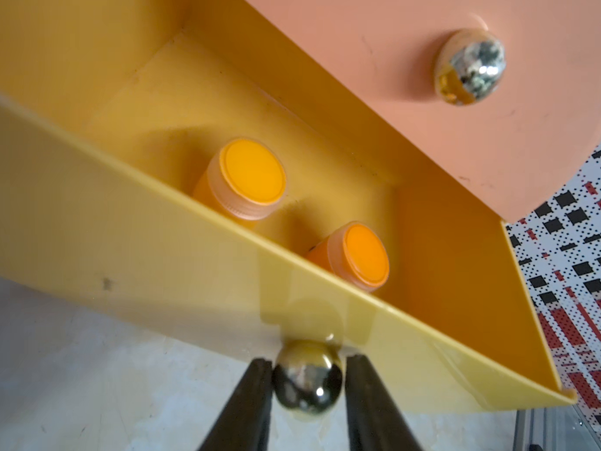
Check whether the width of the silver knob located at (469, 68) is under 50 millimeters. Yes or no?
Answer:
Yes
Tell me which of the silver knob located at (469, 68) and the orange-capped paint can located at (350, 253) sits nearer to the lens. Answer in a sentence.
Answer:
Depth-wise, of the silver knob located at (469, 68) and the orange-capped paint can located at (350, 253), the nearer is the silver knob.
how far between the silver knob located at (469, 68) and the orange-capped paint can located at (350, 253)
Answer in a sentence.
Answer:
From the silver knob located at (469, 68) to the orange-capped paint can located at (350, 253) it is 0.081 meters.
